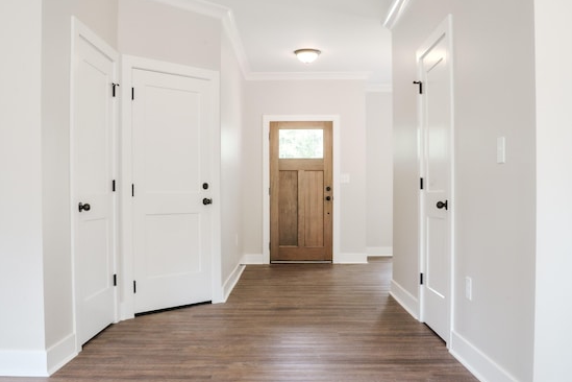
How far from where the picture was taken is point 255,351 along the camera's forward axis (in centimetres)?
248

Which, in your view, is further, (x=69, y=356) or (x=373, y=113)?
(x=373, y=113)

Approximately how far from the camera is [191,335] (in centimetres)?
276

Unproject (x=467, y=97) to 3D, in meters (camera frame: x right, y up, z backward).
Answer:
(1.03, 0.53, -2.30)

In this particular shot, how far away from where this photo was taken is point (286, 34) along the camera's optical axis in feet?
14.4

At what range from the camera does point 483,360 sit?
2063 millimetres

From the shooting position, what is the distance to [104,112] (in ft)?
9.61

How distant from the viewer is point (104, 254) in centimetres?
288

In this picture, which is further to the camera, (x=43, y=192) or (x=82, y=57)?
(x=82, y=57)

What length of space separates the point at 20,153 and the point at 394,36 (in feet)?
10.9

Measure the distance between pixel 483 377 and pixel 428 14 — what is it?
2.41 m

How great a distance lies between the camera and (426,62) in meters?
3.02

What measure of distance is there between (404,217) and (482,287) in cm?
147

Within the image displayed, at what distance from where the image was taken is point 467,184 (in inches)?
90.1

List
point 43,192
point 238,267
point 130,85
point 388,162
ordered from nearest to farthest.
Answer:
point 43,192
point 130,85
point 238,267
point 388,162

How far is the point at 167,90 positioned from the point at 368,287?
2812 millimetres

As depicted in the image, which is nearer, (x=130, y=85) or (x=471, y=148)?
(x=471, y=148)

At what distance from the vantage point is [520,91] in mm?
1768

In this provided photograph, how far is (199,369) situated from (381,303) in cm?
198

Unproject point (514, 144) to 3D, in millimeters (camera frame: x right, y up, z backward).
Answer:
(1023, 207, -1817)

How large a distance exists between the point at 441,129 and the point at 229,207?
241 cm

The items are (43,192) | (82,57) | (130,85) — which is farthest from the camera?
(130,85)

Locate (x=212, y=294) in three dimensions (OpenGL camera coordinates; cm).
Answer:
(-68, -95, -361)
